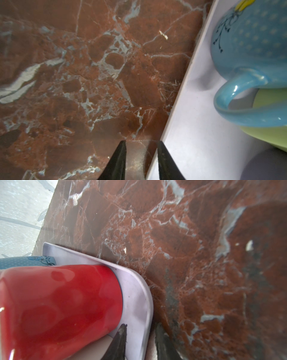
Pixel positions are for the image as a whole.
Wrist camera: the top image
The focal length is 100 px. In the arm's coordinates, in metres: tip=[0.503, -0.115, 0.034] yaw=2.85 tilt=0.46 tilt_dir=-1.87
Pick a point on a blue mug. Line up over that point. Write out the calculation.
Blue mug: pixel (256, 39)
Going straight down, the gripper lands at: (141, 137)
Gap right in the image ≈ 0.085 m
Gap up in the image ≈ 0.086 m
Image right, in the arm's axes = (cos(yaw), sin(yaw)) = (cos(2.85), sin(2.85)) = (-0.958, 0.287)
Image up, in the arm's axes = (-sin(yaw), cos(yaw)) = (-0.287, -0.958)
Move = gap right × image right + gap up × image up = 0.085 × (-0.958, 0.287) + 0.086 × (-0.287, -0.958) = (-0.106, -0.058) m
New position = tip + move = (0.503, -0.115) + (-0.106, -0.058) = (0.397, -0.173) m
Distance to move = √((-0.106)² + (-0.058)²) = 0.121 m
Already lined up (within 0.02 m)? 0.121 ≥ 0.02, so no
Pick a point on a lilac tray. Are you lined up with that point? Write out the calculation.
Lilac tray: pixel (194, 140)
Going straight down, the gripper lands at: (141, 137)
Gap right in the image ≈ 0.059 m
Gap up in the image ≈ -0.002 m
Image right, in the arm's axes = (cos(yaw), sin(yaw)) = (cos(2.85), sin(2.85)) = (-0.958, 0.287)
Image up, in the arm's axes = (-sin(yaw), cos(yaw)) = (-0.287, -0.958)
Move = gap right × image right + gap up × image up = 0.059 × (-0.958, 0.287) + (-0.002) × (-0.287, -0.958) = (-0.056, 0.019) m
New position = tip + move = (0.503, -0.115) + (-0.056, 0.019) = (0.447, -0.096) m
Distance to move = √((-0.056)² + 0.019²) = 0.059 m
Lined up (within 0.02 m)? 0.059 ≥ 0.02, so no
